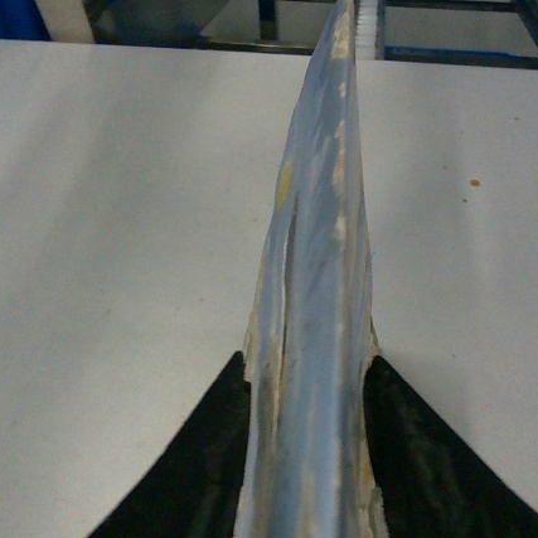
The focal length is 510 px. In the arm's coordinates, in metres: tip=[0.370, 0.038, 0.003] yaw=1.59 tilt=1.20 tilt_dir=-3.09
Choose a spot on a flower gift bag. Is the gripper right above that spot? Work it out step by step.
Flower gift bag: pixel (316, 229)
Where the gripper would land: (309, 366)
Gap right in the image: about 0.002 m
Gap up in the image: about 0.014 m
Image right, in the arm's axes = (cos(yaw), sin(yaw)) = (cos(1.59), sin(1.59)) = (-0.019, 1.000)
Image up, in the arm's axes = (-sin(yaw), cos(yaw)) = (-1.000, -0.019)
Move = gap right * image right + gap up * image up = 0.002 * (-0.019, 1.000) + 0.014 * (-1.000, -0.019) = (-0.014, 0.002) m
Target = tip + move = (0.370, 0.038) + (-0.014, 0.002) = (0.356, 0.040) m
Length of the move = sqrt((-0.014)^2 + 0.002^2) = 0.014 m
Lined up (within 0.02 m)? 0.014 < 0.02, so yes
